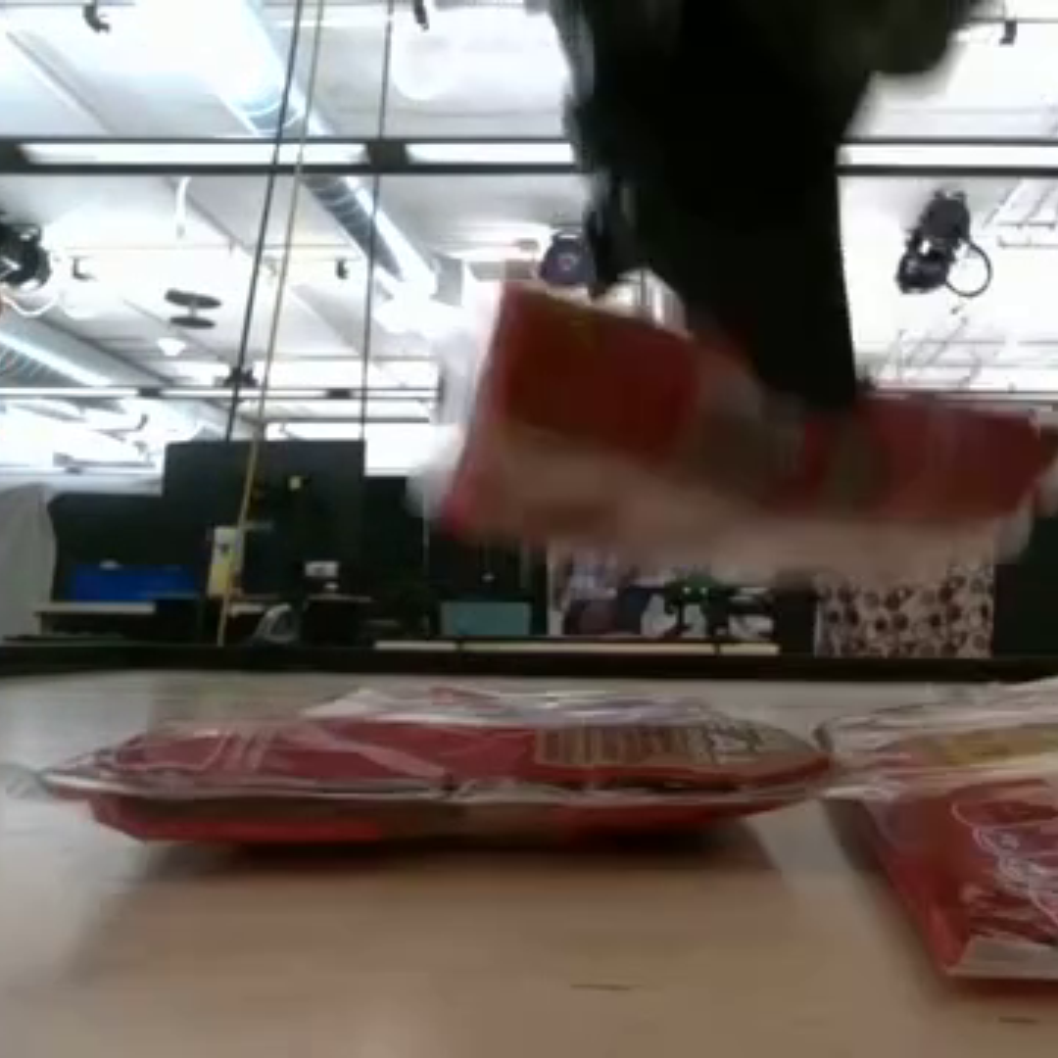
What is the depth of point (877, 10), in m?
0.250
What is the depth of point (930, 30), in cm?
25.9
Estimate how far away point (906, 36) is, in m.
0.261
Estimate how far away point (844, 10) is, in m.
0.249
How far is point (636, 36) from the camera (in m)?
0.221
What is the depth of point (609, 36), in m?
0.217
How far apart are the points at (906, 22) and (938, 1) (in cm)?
1.0
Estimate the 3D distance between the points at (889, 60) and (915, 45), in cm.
0.9
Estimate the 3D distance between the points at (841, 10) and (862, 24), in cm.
0.9
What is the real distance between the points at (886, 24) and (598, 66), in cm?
8.4
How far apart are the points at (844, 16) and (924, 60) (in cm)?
3.3
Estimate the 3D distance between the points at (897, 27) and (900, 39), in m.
0.006
